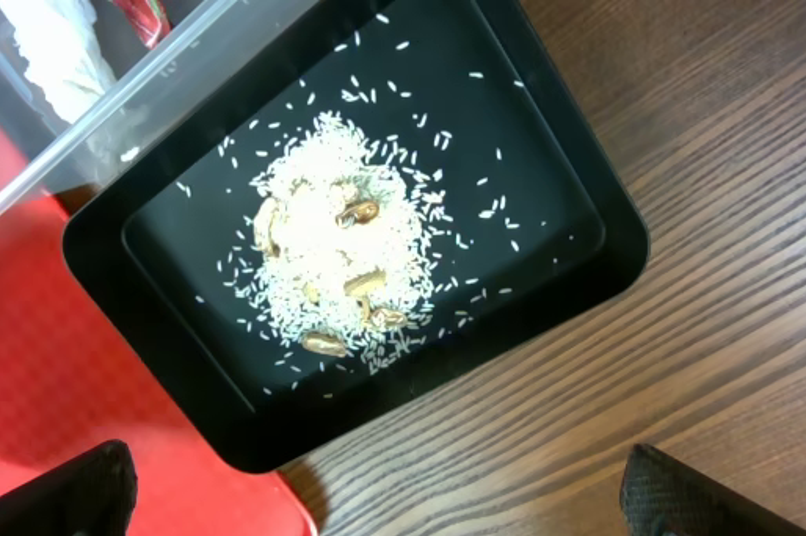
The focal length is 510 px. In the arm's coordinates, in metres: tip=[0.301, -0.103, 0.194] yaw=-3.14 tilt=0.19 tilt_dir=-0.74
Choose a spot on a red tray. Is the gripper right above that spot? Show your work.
Red tray: at (18, 383)
Where the gripper would land: (431, 238)
Gap right in the picture ≈ -0.298 m
Gap up in the picture ≈ -0.121 m
Picture right, in the arm's axes = (cos(yaw), sin(yaw)) = (cos(-3.14), sin(-3.14)) = (-1.000, -0.002)
Picture up, in the arm's axes = (-sin(yaw), cos(yaw)) = (0.002, -1.000)
Move = gap right × picture right + gap up × picture up = -0.298 × (-1.000, -0.002) + (-0.121) × (0.002, -1.000) = (0.298, 0.122) m
Target = tip + move = (0.301, -0.103) + (0.298, 0.122) = (0.599, 0.019) m
Length of the move = √(0.298² + 0.122²) = 0.322 m
Lined up (within 0.02 m)? 0.322 ≥ 0.02, so no
